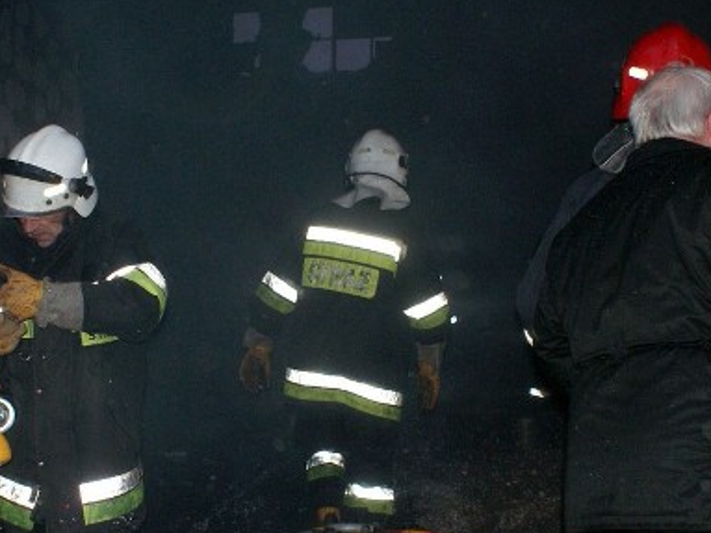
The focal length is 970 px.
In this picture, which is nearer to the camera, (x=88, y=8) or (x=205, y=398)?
(x=88, y=8)

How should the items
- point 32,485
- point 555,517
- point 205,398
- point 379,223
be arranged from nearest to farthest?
point 32,485, point 379,223, point 555,517, point 205,398

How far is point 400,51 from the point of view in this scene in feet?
49.9

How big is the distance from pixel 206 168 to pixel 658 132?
430 inches

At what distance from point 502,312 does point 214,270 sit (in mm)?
4374

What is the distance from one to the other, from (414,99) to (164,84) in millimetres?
4507

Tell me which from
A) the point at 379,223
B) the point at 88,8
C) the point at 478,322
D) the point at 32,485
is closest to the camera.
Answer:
the point at 32,485

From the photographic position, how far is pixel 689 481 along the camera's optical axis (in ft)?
6.98

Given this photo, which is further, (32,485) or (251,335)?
(251,335)

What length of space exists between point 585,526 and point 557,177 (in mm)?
12921

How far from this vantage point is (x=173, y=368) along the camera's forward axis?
35.0ft

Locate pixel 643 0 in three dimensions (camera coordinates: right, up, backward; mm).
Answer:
(4372, 4030, -15065)

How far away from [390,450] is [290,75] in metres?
10.9

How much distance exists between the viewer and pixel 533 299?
2.83m

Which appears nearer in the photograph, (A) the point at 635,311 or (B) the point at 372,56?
(A) the point at 635,311

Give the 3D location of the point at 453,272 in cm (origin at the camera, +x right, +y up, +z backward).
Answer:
(148, -9, -1471)

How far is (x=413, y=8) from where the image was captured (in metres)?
15.2

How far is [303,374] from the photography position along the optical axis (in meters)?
4.57

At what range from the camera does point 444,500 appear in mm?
7092

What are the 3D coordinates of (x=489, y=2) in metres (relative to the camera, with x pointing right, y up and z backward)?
(2.05, 4.06, -15.19)

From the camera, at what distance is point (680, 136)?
2.45 metres

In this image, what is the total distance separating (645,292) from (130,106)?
30.7 feet

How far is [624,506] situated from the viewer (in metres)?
2.20
